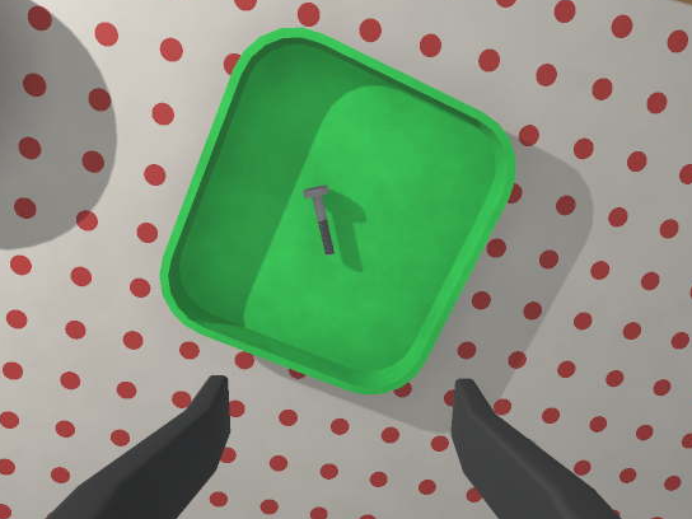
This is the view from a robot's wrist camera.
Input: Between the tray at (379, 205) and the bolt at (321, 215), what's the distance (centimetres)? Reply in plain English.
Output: Looks like 4.8 centimetres.
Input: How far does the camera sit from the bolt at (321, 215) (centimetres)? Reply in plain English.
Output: The bolt at (321, 215) sits about 40.6 centimetres away.
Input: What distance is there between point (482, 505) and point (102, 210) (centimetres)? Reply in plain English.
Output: My estimate is 42.1 centimetres.
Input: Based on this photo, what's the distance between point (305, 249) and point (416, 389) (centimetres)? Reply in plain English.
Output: Looks like 15.7 centimetres.
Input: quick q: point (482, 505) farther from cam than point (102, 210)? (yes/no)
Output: Yes
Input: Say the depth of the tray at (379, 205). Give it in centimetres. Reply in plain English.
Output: The depth is 41.9 centimetres.
